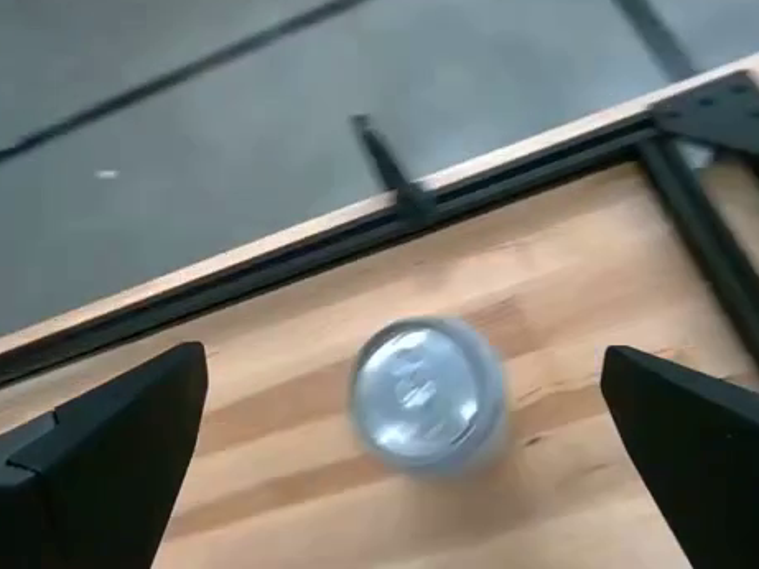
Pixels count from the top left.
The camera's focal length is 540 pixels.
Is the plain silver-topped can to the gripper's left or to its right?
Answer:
Right
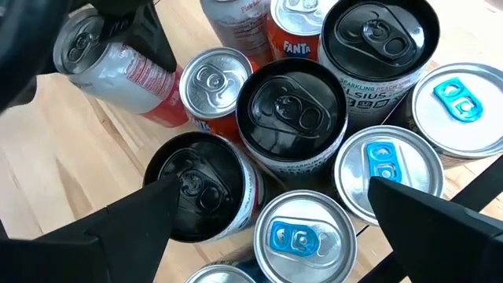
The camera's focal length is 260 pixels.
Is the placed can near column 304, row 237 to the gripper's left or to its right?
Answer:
Right
